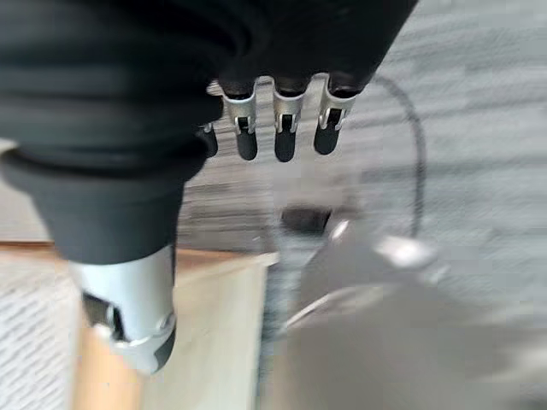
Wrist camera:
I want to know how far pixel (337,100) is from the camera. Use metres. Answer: Approximately 0.132 m.
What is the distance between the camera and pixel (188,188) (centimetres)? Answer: The depth is 70.6 cm.
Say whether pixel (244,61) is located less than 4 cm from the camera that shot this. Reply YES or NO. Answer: NO
